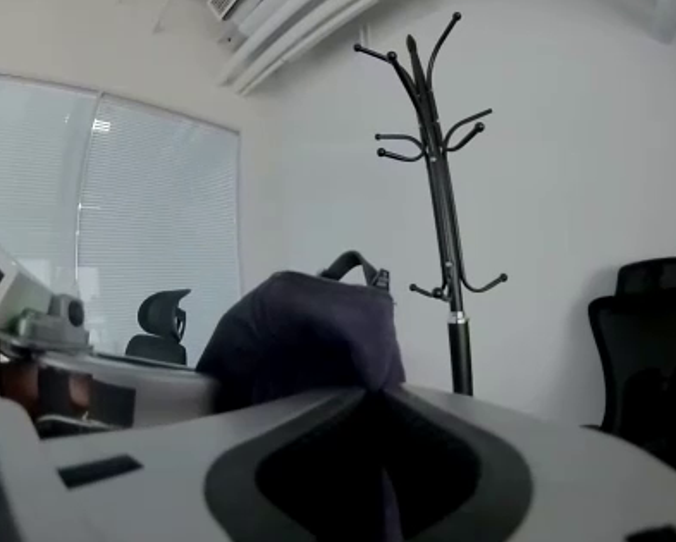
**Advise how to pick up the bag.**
Lift it by the top strap.

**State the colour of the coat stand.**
The coat stand is black.

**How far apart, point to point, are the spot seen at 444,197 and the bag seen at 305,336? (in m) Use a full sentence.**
The segment joining the spot seen at 444,197 and the bag seen at 305,336 has a length of 0.51 m.

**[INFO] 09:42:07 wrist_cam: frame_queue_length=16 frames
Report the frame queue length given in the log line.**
16 frames

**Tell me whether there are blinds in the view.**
Yes, there are.

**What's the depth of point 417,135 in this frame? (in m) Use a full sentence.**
From the lens, point 417,135 is about 1.17 m away.

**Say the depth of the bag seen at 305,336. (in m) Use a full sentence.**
The camera's distance to the bag seen at 305,336 comes out to 0.12 m.

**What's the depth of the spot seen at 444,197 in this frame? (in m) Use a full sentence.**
The spot seen at 444,197 lies at roughly 0.52 m from the camera.

